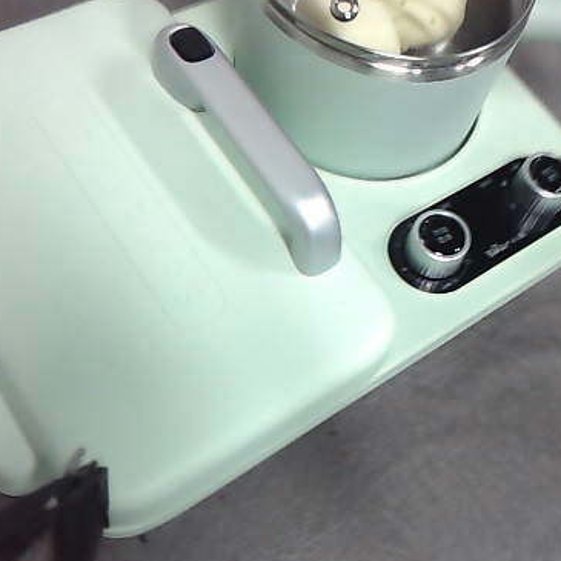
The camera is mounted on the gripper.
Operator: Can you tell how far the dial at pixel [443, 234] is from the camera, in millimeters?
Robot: 374 millimeters
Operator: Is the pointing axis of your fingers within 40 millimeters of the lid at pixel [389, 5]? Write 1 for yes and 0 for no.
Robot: 0
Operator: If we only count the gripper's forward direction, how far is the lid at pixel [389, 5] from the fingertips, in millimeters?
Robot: 295 millimeters
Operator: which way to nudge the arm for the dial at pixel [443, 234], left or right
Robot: right
